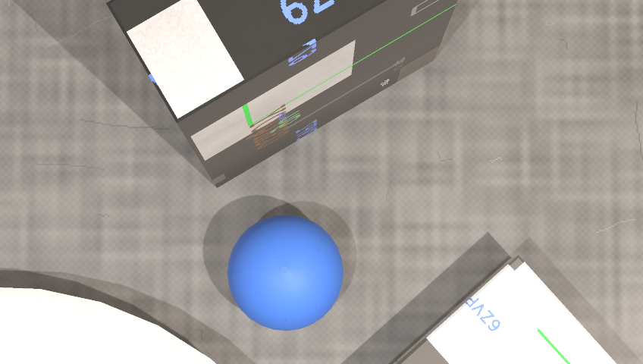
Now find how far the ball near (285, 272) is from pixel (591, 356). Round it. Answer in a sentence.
I get 11 centimetres.
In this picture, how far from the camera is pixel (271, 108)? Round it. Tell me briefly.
About 50 centimetres.
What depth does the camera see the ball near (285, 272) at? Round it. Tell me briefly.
About 56 centimetres from the camera.
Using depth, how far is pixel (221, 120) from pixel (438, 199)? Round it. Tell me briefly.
Somewhere around 15 centimetres.
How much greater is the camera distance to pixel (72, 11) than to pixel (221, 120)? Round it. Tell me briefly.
by 14 centimetres
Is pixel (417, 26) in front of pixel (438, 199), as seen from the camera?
Yes
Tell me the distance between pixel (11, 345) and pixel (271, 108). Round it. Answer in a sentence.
It comes to 15 centimetres.
